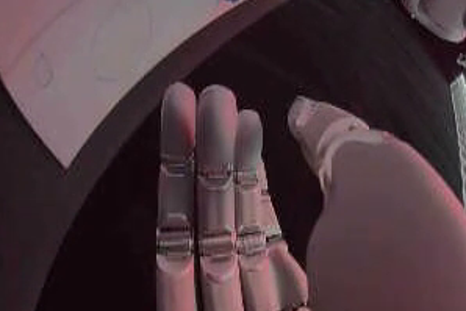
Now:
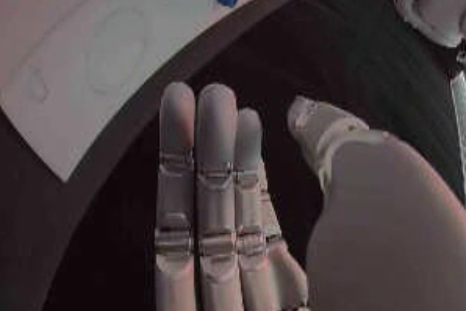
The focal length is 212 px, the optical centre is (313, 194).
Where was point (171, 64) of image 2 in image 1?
[175, 55]
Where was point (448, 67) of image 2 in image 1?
[448, 71]
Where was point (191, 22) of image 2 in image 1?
[195, 15]
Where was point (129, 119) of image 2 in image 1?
[132, 108]
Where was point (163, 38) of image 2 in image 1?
[168, 28]
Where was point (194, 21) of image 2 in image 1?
[198, 13]
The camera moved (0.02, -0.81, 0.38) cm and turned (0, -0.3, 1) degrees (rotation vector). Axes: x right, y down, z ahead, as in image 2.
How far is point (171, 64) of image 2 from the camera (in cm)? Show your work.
Same point in image 1: (175, 55)
Lens distortion: too large to triangulate
Estimated depth ≈ 21.7 cm
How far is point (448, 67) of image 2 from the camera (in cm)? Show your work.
Same point in image 1: (448, 71)
Lens distortion: too large to triangulate
Estimated depth ≈ 221.6 cm
